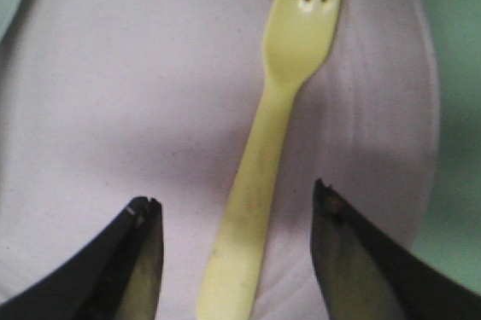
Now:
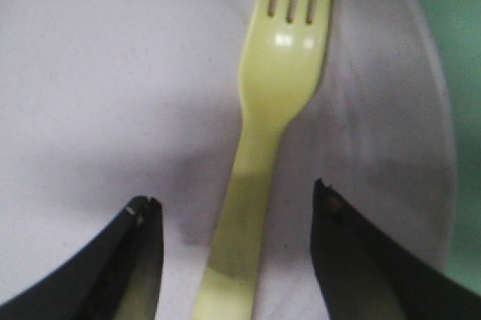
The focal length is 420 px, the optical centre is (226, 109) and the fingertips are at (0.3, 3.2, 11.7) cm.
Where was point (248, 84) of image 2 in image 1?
[271, 50]
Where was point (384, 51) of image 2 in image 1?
[386, 26]
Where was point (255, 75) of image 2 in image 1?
[276, 42]
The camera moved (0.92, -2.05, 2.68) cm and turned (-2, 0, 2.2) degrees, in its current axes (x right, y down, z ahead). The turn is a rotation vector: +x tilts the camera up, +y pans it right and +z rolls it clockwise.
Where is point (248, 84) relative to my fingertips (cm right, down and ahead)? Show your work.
Same point in image 1: (271, 50)
Lens distortion: small
Without the rotation = (271, 50) rotated by (2, 0, -2.2) degrees = (269, 33)
Parallax in y = 33 − 84 = -51 px
Pixels from centre = 33 − 109 = -76 px
Depth = (focal length × move down − pixels from centre × move ahead) ÷ parallax = (420 × (-2.05) − (-76) × 2.68) ÷ (-51) = (-861 − (-203.68)) ÷ (-51) = -657.32 ÷ (-51) = 12.9 cm
Right of the camera = (x − centre x) × depth ÷ focal length = (248 − 226) × 12.9 ÷ 420 = 0.7 cm
Down from the camera = (y − centre y) × depth ÷ focal length = (84 − 109) × 12.9 ÷ 420 = -0.8 cm
From the fingertips = (right, down, depth) − fingertips = (0.7, -0.8, 12.9) − (0.3, 3.2, 11.7) = (0.4, -4.0, 1.2) cm
Between the fingers? no
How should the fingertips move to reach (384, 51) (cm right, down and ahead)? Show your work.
Same point in image 1: (386, 26)
Lens distortion: small
Without the rotation = (386, 26) rotated by (2, 0, -2.2) degrees = (384, 5)
Parallax in y = 5 − 51 = -46 px
Pixels from centre = 5 − 109 = -104 px
Depth = (focal length × move down − pixels from centre × move ahead) ÷ parallax = (420 × (-2.05) − (-104) × 2.68) ÷ (-46) = (-861 − (-278.72)) ÷ (-46) = -582.28 ÷ (-46) = 12.7 cm
Right of the camera = (x − centre x) × depth ÷ focal length = (384 − 226) × 12.7 ÷ 420 = 4.8 cm
Down from the camera = (y − centre y) × depth ÷ focal length = (51 − 109) × 12.7 ÷ 420 = -1.8 cm
From the fingertips = (right, down, depth) − fingertips = (4.8, -1.8, 12.7) − (0.3, 3.2, 11.7) = (4.5, -5.0, 1.0) cm
Between the fingers? no
